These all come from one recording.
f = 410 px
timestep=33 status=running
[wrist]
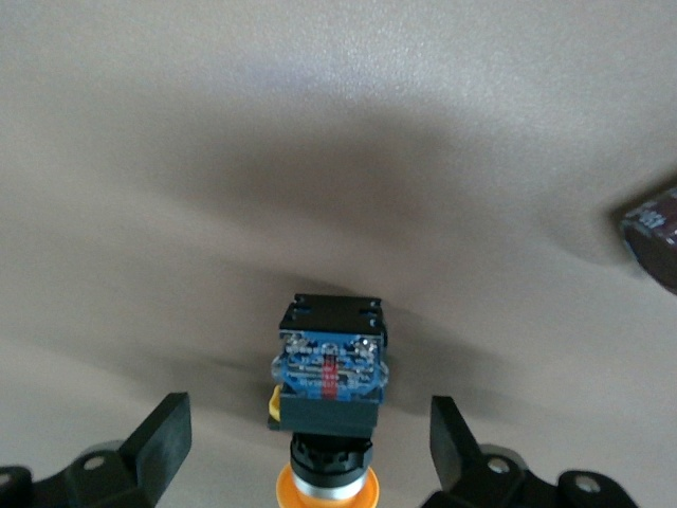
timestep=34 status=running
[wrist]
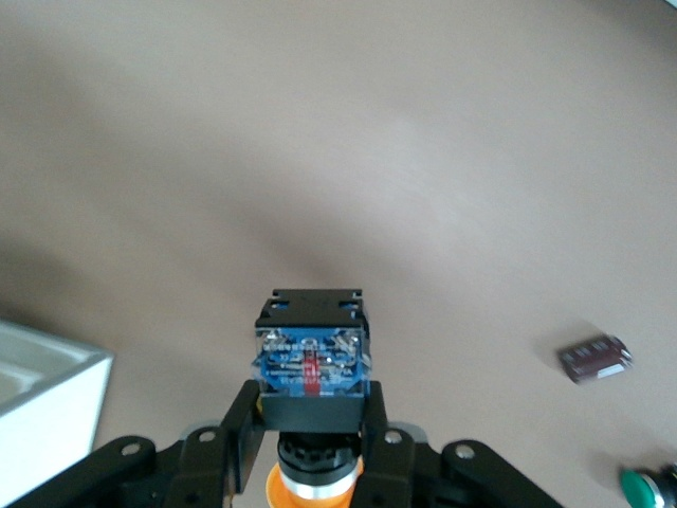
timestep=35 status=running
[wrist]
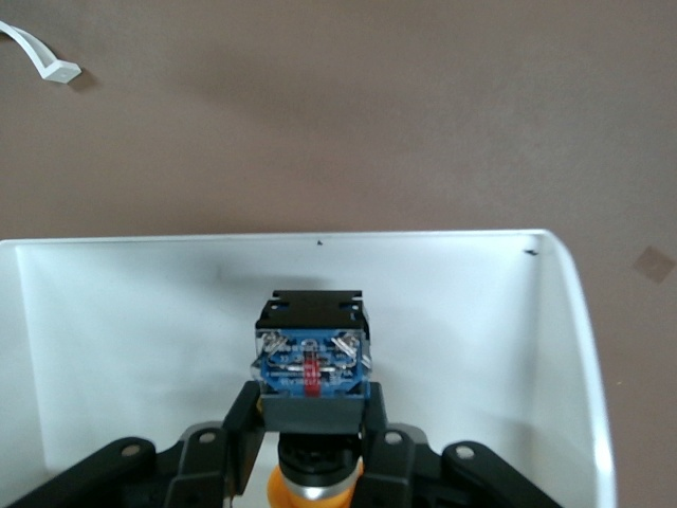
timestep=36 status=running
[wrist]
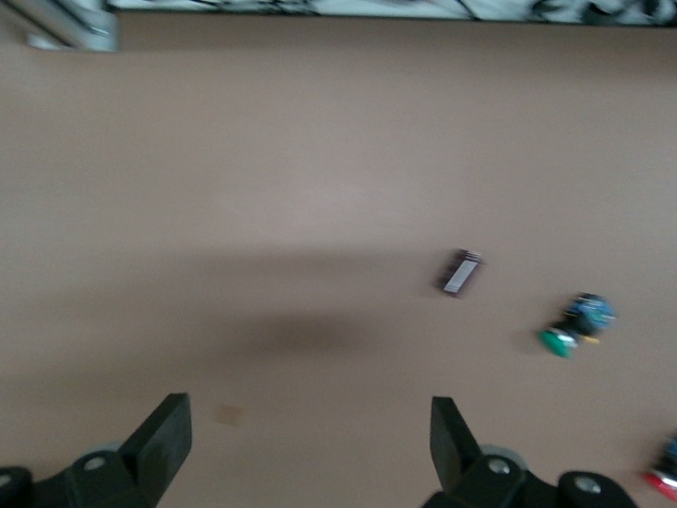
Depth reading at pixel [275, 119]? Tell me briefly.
The depth is 458 mm.
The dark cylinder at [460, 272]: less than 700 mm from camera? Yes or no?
yes
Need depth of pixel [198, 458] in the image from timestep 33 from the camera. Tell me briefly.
Roughly 179 mm from the viewpoint.
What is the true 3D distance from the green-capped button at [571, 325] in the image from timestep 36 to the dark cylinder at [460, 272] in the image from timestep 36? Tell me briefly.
Approximately 146 mm.
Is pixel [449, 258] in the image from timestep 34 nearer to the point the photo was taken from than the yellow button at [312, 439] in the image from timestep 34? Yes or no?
no
